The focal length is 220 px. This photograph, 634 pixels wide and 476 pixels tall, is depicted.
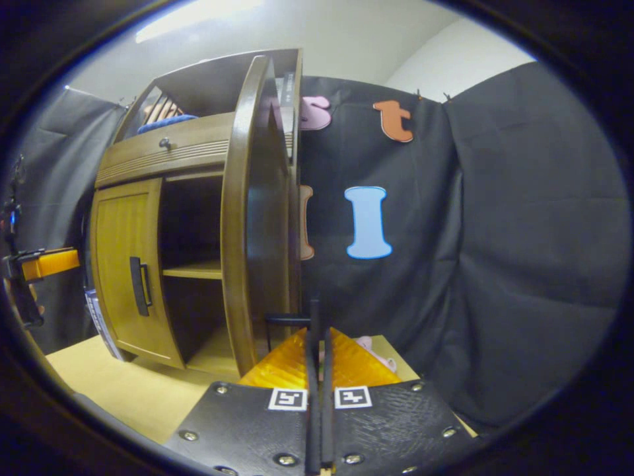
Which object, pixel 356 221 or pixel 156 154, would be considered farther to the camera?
pixel 356 221

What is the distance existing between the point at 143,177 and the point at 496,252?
110.7cm

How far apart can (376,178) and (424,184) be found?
0.724 ft

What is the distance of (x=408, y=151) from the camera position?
0.786 meters

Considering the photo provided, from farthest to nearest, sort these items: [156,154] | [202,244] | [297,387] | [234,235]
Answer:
[202,244], [156,154], [234,235], [297,387]

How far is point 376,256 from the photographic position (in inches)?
29.42

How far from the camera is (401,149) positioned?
0.785 meters

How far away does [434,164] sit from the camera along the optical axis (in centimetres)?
77.4

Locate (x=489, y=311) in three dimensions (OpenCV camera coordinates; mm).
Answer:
(675, 318, 575)

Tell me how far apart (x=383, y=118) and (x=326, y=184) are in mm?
473

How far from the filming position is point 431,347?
0.790 m

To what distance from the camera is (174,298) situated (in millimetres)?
390

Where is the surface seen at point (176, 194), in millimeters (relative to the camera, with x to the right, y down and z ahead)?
(-332, -118, 408)

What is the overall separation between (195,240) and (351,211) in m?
0.573

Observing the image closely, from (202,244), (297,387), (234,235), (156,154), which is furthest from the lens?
(202,244)

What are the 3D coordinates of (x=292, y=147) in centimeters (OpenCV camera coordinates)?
(-4.6, -19.2, 35.9)

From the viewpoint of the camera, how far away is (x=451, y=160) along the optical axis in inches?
30.32

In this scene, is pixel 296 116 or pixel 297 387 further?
pixel 296 116

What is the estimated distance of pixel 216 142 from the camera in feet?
1.119

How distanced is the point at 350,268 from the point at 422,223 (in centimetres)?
35.5

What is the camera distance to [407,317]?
0.773m

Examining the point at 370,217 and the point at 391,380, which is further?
the point at 370,217

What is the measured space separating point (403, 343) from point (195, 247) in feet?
3.150
